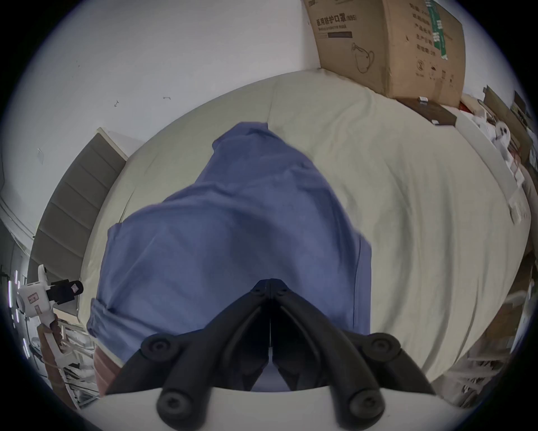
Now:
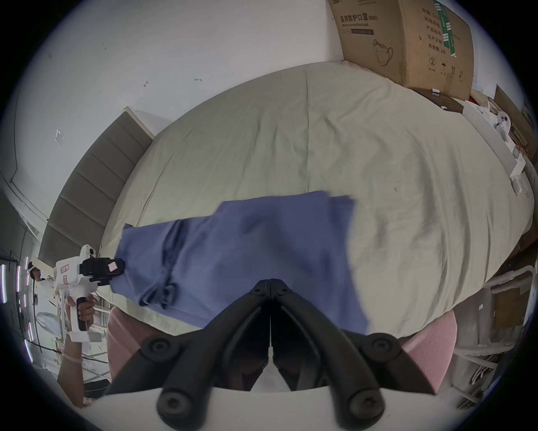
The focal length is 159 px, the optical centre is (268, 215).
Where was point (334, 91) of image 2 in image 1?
[300, 109]
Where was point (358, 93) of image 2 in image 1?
[330, 109]
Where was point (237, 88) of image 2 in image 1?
[205, 105]
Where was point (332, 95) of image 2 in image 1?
[296, 116]
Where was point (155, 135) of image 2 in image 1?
[128, 156]
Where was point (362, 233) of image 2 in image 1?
hidden
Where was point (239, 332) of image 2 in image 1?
on the gripper
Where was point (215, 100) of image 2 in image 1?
[183, 120]
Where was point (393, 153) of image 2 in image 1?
[365, 209]
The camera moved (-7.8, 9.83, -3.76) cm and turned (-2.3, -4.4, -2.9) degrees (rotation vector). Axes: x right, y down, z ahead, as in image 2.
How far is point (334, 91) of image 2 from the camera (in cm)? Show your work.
Match in image 1: (300, 109)
Lens distortion: too large to triangulate
Depth ≈ 35.7 cm
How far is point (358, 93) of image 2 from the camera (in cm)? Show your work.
Match in image 1: (330, 109)
Lens distortion: too large to triangulate
Depth ≈ 32.3 cm
